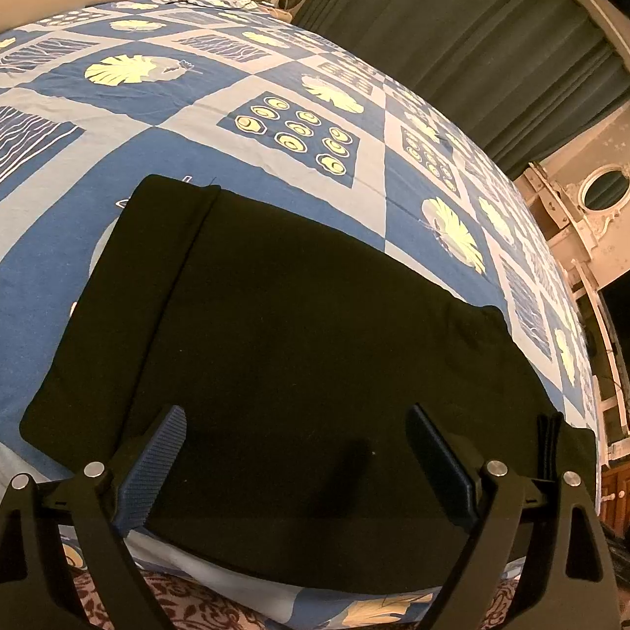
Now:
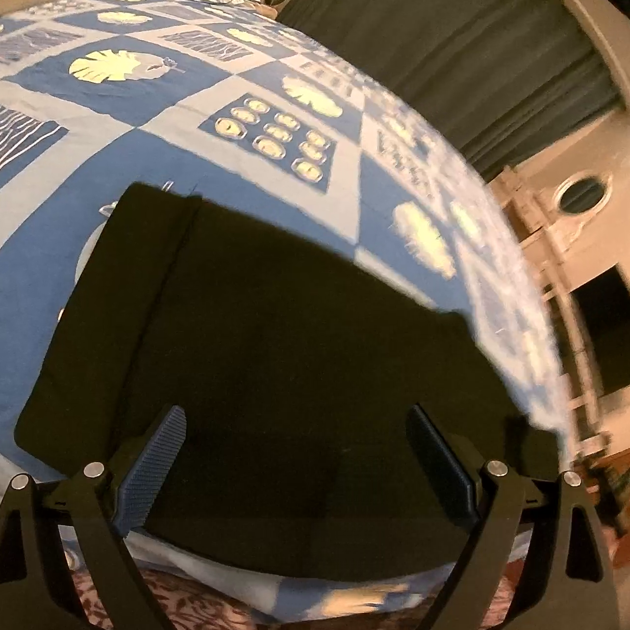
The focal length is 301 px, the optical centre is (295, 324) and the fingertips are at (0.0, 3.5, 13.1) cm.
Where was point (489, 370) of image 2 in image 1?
[519, 370]
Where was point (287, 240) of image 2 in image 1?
[311, 230]
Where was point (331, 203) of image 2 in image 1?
[357, 197]
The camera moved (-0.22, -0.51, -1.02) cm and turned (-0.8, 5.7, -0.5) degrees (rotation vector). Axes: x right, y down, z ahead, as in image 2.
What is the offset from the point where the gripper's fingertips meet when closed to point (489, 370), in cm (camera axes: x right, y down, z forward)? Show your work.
Match in image 1: (519, 370)
Lens distortion: too large to triangulate
Estimated depth ≈ 28.5 cm
Right of the camera ≈ 21.8 cm
Down from the camera ≈ 5.3 cm
From the fingertips = (right, down, depth) - fingertips = (21.8, 5.3, 28.5) - (0.0, 3.5, 13.1) = (21.8, 1.8, 15.4) cm
Would closing now pinch that exact spot? no
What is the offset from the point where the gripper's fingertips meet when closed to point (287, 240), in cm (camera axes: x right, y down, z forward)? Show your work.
Match in image 1: (311, 230)
Lens distortion: too large to triangulate
Estimated depth ≈ 17.3 cm
Right of the camera = (x - centre x) · depth / focal length = (287 - 295) · 17.3 / 301 = -0.5 cm
Down from the camera = (y - centre y) · depth / focal length = (240 - 324) · 17.3 / 301 = -4.8 cm
From the fingertips = (right, down, depth) - fingertips = (-0.5, -4.8, 17.3) - (0.0, 3.5, 13.1) = (-0.5, -8.3, 4.2) cm
Would closing now pinch that exact spot? no
